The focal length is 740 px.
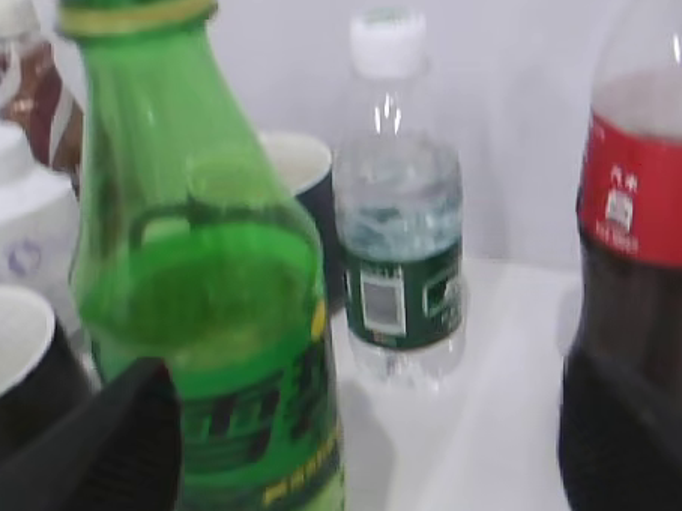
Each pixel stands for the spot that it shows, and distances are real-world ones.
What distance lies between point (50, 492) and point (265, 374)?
0.287 feet

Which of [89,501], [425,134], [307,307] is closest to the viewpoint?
[89,501]

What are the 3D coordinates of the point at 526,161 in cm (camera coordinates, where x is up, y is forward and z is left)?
(5.1, 39.2, -10.0)

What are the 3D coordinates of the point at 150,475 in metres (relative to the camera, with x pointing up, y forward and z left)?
(-0.031, 0.107, 0.027)

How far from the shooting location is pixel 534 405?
322 millimetres

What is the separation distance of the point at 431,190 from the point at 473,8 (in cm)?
11.5

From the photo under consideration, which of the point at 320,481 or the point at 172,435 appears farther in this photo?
the point at 320,481

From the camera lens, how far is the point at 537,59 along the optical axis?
36.0 centimetres

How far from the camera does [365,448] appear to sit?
30.9 centimetres

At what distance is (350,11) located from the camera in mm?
389

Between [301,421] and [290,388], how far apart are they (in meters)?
0.012

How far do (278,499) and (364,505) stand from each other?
10.7cm

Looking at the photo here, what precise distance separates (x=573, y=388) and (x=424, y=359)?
0.731 feet

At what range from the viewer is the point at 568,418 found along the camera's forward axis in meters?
0.115

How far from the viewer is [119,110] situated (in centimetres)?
14.4

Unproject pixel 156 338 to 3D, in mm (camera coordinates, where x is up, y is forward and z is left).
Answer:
(-18, 159, 39)

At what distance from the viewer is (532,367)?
0.344m

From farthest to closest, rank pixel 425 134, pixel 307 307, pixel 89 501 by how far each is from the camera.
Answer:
1. pixel 425 134
2. pixel 307 307
3. pixel 89 501

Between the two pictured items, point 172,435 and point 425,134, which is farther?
point 425,134

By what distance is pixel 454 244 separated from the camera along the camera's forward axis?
319mm

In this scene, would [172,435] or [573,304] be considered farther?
[573,304]

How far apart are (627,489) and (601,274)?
0.176 metres

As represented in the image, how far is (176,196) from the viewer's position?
0.499 feet
